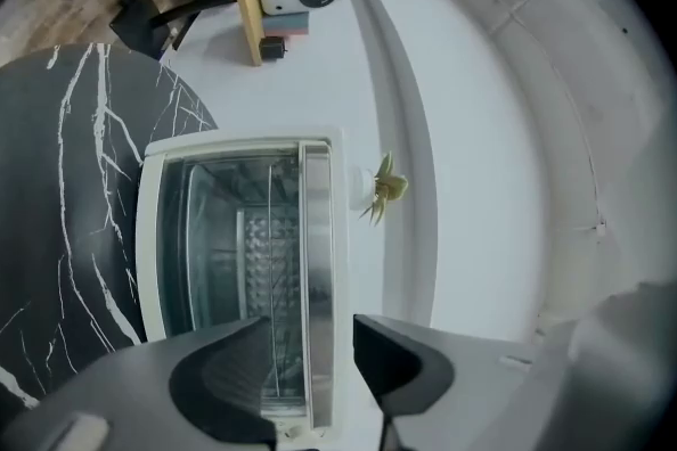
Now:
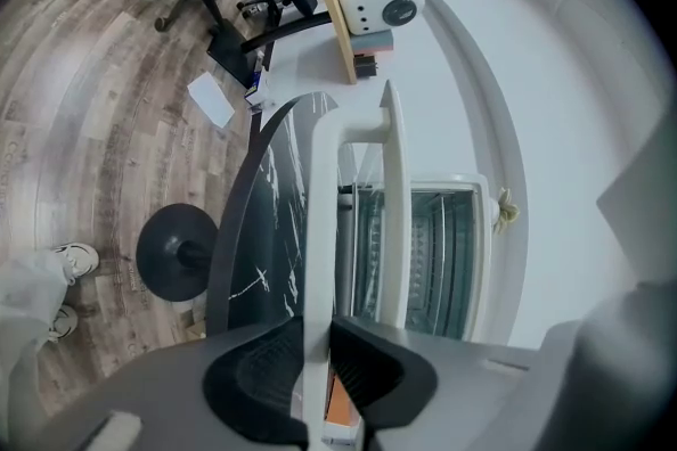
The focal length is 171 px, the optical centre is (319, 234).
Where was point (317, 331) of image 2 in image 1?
moved
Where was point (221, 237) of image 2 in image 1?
moved
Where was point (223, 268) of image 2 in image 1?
moved
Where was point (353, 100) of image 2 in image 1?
[253, 82]
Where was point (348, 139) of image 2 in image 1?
moved
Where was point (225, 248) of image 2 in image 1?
moved
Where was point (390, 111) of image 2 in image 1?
moved
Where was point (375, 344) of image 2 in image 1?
on the gripper
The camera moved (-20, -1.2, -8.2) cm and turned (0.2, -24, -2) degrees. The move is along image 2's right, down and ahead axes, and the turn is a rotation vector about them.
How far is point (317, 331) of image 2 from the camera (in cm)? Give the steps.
Match in image 1: it moved, so can't triangulate
Depth ≈ 9.4 cm
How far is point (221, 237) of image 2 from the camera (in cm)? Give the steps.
Match in image 1: it moved, so can't triangulate
Depth ≈ 7.8 cm
